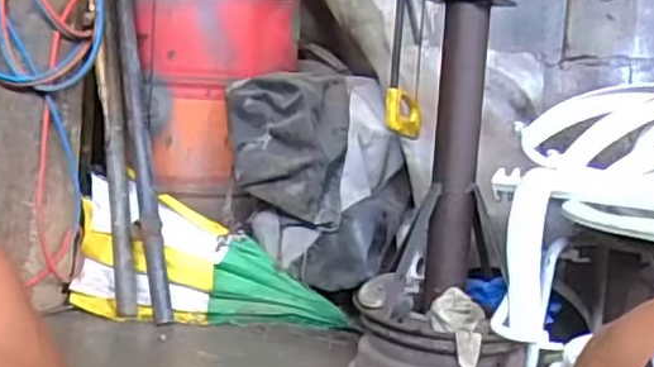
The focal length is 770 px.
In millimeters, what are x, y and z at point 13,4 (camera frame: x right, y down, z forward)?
(-721, -411, 1752)

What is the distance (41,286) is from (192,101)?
63.3 centimetres

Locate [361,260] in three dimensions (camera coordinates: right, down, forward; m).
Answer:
(0.082, 0.183, 1.850)

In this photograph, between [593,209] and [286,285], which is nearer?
[593,209]

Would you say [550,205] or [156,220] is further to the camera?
[156,220]

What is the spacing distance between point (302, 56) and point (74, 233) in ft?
3.323

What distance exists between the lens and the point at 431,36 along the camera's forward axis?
2355 millimetres

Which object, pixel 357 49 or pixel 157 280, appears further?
pixel 357 49

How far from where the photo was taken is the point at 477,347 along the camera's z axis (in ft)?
4.583

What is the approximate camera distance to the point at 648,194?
149.2 cm

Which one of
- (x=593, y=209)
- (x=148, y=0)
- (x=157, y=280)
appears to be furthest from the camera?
(x=148, y=0)

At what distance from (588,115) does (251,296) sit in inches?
35.89

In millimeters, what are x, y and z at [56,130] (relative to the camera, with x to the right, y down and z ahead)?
(-656, -127, 1855)

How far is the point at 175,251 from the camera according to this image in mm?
1903

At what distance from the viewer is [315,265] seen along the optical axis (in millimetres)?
1889

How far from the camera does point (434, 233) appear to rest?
5.330 feet

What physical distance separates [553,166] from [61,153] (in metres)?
1.153

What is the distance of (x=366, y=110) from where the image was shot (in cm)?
193.4

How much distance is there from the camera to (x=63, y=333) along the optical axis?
1835 mm

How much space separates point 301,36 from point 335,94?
1.675 feet

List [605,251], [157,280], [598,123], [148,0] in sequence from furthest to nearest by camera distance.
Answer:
[148,0] → [157,280] → [605,251] → [598,123]

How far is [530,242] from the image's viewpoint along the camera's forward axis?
4.515 feet

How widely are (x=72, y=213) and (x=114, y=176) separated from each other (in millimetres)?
160
